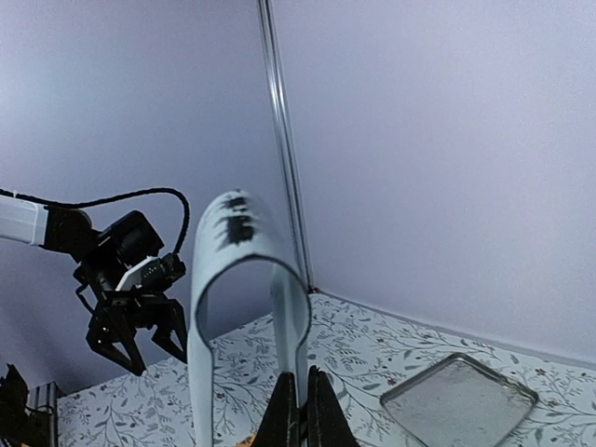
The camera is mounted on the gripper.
How far away does pixel (105, 133) sit from the point where this was shot (centimeters)? Roughly is fine. Tell me briefly. -> 57 cm, roughly.
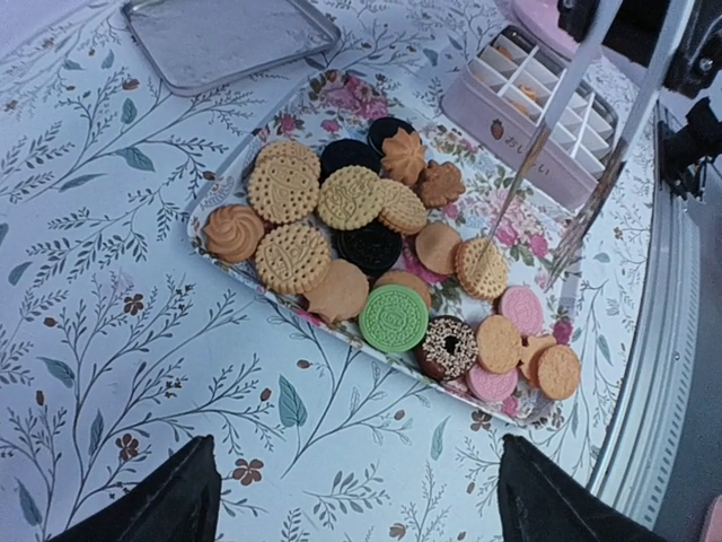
How far away does pixel (192, 178) sit from the point where this was shot (centimeters)? Roughly is fine. Tell me briefly. -> 26 cm, roughly.
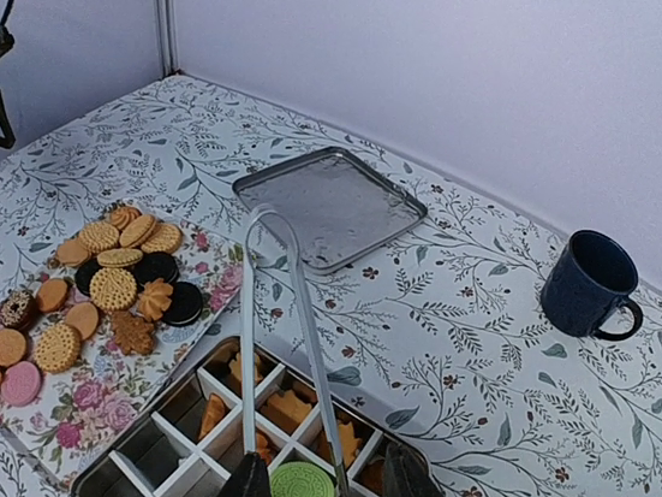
How far away does pixel (299, 466) sit from the point where this was shot (centimeters)? Roughly is fine. Tell me briefly. -> 23 cm, roughly.
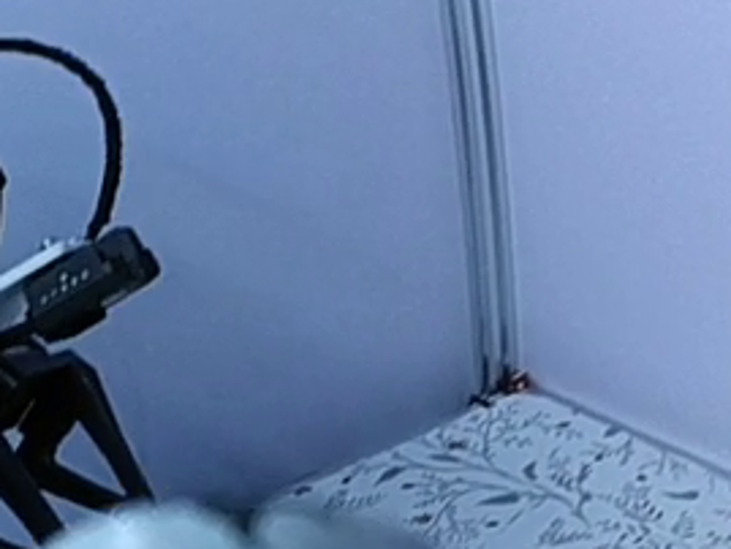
How far away does pixel (539, 158) sit from the point where this was shot (centimeters)? Roughly is fine. Tell me briefly. -> 78 cm, roughly.
